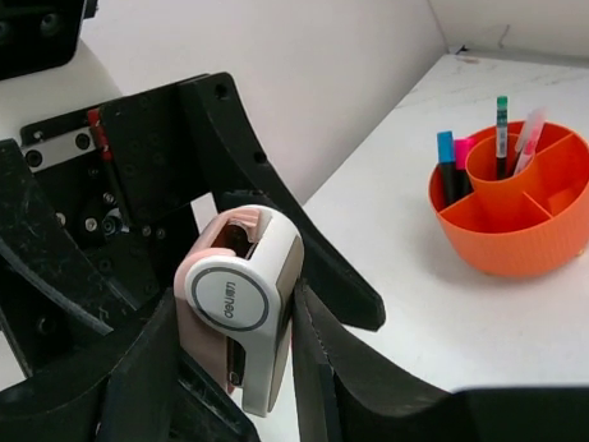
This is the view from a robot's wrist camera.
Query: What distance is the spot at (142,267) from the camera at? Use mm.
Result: I'd estimate 200 mm.
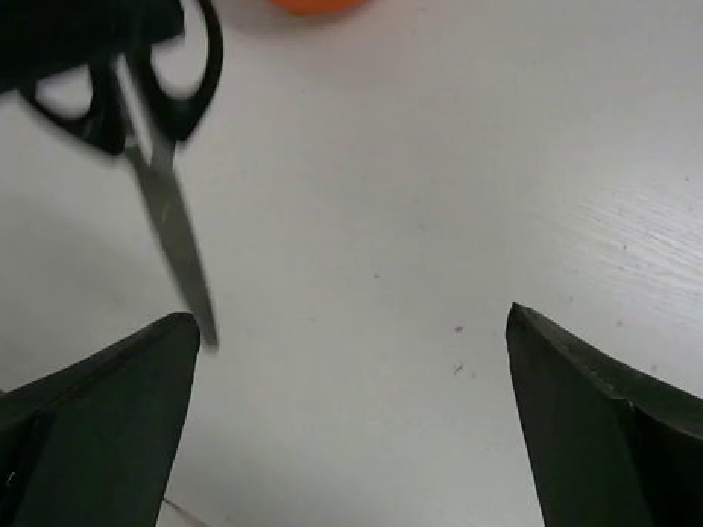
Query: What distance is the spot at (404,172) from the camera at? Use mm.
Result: I'd estimate 450 mm.
